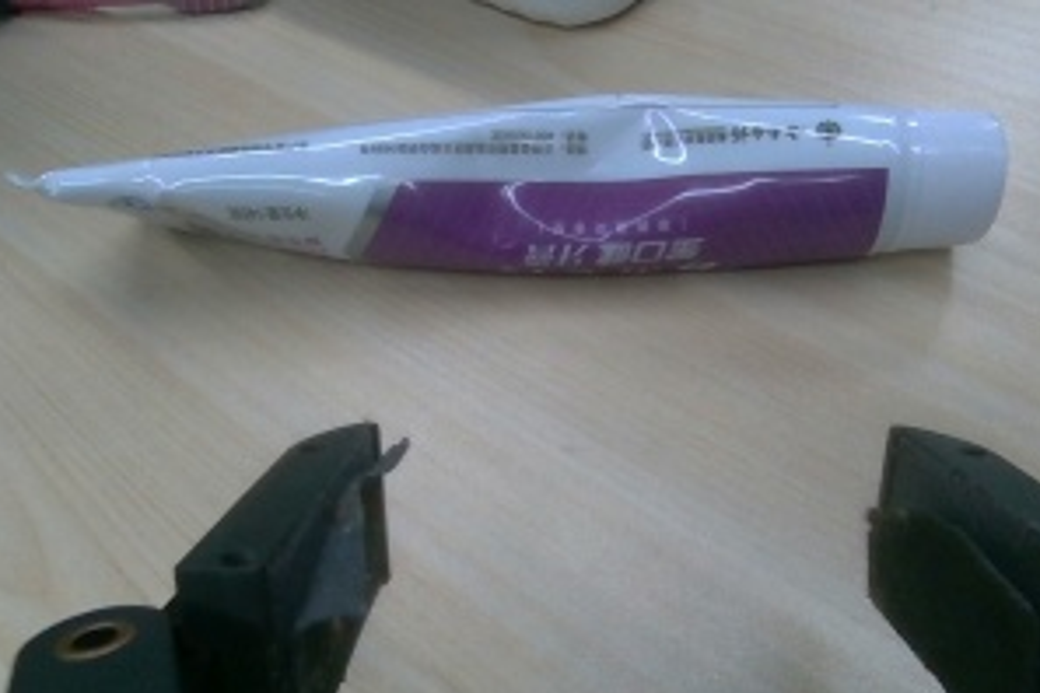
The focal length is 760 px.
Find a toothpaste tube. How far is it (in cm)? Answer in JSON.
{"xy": [555, 187], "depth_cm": 15.5}
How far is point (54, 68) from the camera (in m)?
0.23
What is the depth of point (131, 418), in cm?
16.3
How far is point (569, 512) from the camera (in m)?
0.14
